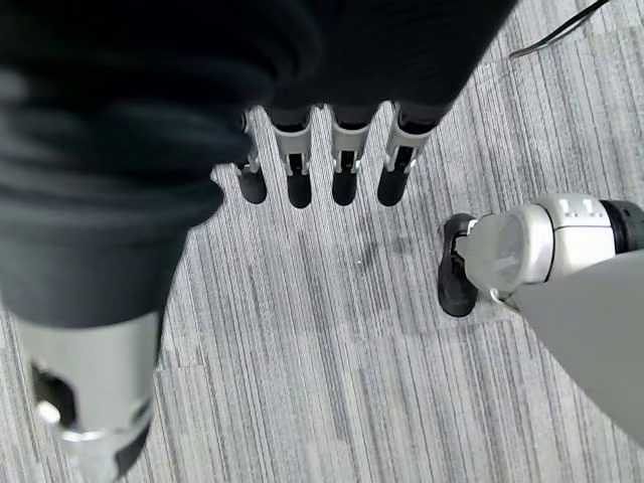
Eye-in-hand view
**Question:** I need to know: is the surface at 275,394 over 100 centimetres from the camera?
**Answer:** nope

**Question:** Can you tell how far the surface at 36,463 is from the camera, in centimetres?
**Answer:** 63.8 centimetres

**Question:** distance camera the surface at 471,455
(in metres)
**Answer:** 0.576 metres

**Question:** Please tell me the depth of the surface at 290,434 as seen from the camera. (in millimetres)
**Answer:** 620 millimetres

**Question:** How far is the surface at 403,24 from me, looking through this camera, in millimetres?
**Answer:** 63 millimetres

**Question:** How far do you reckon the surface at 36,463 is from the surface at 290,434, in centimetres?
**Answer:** 52.4 centimetres

